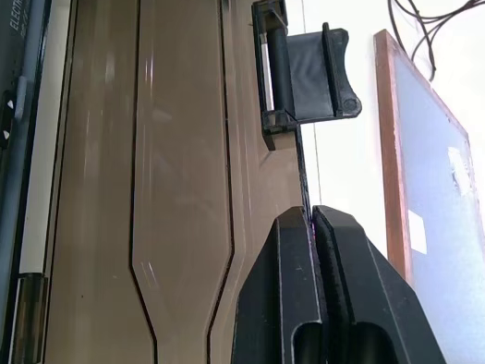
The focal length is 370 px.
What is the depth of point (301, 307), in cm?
6.2
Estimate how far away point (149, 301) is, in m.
0.138
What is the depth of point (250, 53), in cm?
13.7
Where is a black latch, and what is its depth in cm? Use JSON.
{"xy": [310, 88], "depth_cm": 11.8}
